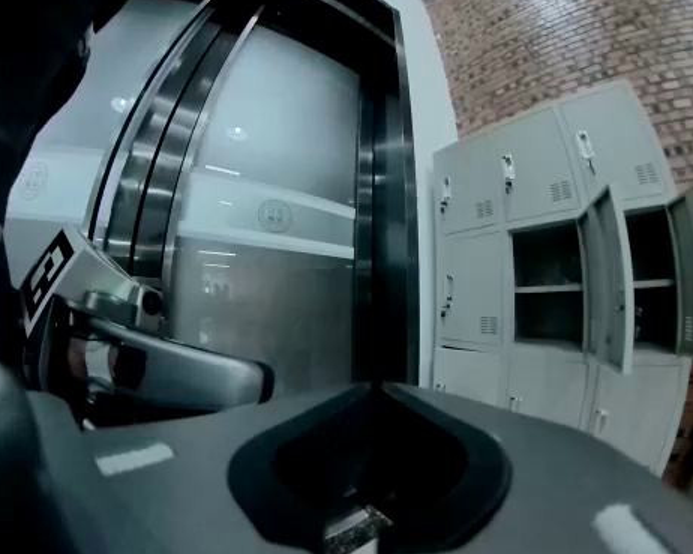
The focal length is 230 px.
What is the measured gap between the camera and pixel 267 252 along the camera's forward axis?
81.3 cm

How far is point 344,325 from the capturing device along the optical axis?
0.97 m

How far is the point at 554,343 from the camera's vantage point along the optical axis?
63.0 cm

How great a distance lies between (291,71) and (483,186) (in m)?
1.07

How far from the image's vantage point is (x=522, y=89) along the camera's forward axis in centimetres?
88.1

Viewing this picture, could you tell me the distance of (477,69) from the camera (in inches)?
44.19

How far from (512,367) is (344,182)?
1.03 m

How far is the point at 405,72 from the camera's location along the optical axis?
99.1cm

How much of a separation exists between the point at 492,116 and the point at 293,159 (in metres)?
1.28

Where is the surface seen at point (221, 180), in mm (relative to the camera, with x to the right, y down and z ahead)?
(-453, -334, 731)

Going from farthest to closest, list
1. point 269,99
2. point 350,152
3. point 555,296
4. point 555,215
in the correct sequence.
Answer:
point 350,152 → point 269,99 → point 555,296 → point 555,215

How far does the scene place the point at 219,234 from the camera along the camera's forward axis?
28.63 inches

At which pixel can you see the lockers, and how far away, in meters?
[554, 258], 0.617 meters

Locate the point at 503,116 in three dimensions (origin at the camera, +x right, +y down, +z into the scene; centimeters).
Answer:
(94.4, -99.9, 101.0)

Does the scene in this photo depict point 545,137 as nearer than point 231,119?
Yes

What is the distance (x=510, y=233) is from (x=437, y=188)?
42.0 centimetres

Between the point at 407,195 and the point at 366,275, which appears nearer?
the point at 407,195

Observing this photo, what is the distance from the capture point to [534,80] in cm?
80.7
